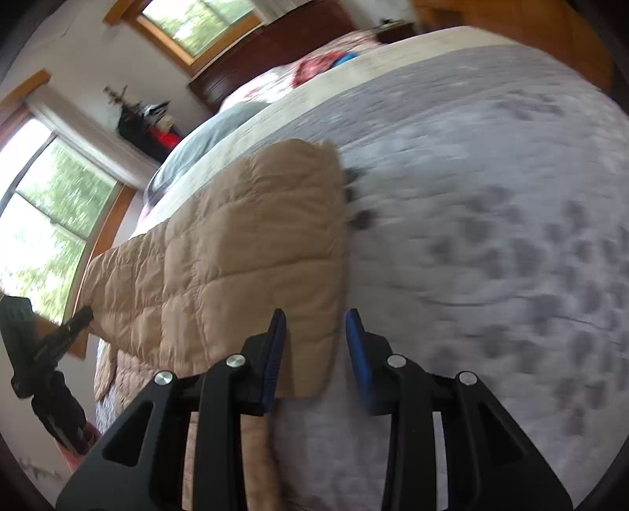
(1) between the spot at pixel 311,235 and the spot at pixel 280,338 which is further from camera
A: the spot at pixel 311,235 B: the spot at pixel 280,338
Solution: A
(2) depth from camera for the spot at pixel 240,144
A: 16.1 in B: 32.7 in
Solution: A
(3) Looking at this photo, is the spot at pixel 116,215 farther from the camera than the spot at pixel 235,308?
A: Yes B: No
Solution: A
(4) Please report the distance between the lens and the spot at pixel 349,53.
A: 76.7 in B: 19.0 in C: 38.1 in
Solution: C
